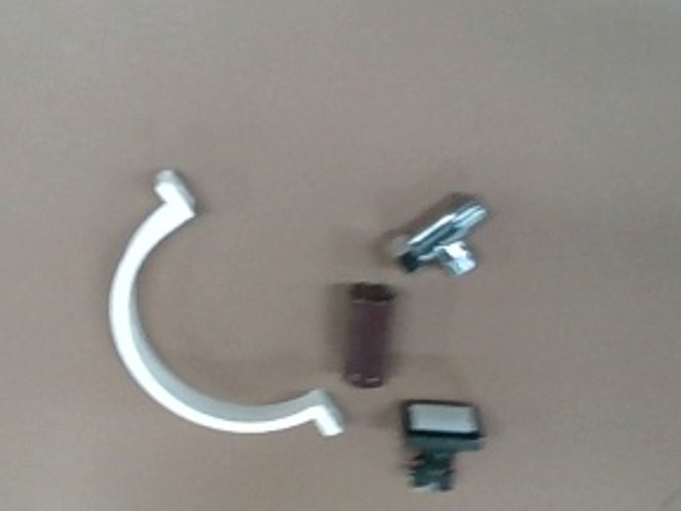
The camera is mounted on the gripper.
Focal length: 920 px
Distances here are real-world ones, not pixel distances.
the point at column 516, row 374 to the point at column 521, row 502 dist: 0.10 m
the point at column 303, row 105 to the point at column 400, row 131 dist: 0.06 m
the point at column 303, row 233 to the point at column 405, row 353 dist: 0.11 m
